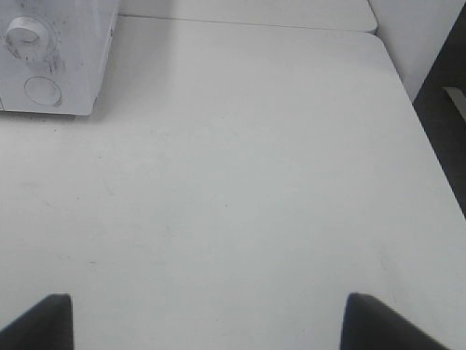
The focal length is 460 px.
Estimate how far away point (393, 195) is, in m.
0.488
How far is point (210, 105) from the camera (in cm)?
56.3
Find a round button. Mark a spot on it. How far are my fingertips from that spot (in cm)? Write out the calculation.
Where the fingertips would meet: pixel (210, 326), depth ≈ 12.0 cm
Round button: pixel (43, 91), depth ≈ 48.2 cm
Ahead = object depth - fingertip depth = 48.2 - 12.0 = 36.2 cm
Right of the fingertips ≈ -17.1 cm
Down from the fingertips ≈ -14.9 cm
Total distance = √(ahead² + right² + down²) = √(36.2² + (-17.1)² + (-14.9)²) = 42.7 cm
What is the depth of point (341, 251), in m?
0.435
